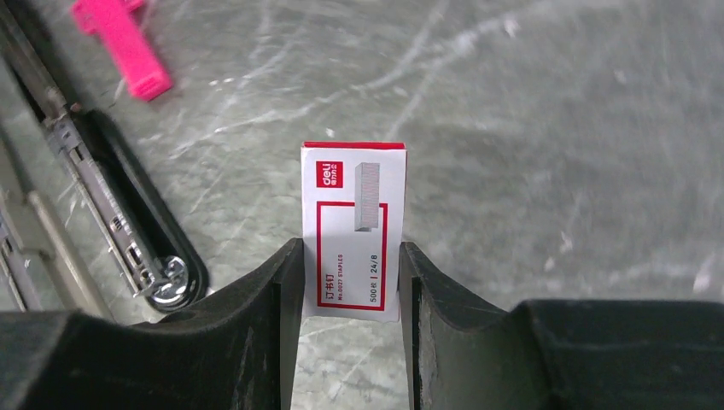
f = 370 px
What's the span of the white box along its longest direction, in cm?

6.8 cm.

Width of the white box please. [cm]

3.7 cm.

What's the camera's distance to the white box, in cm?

13.7 cm.

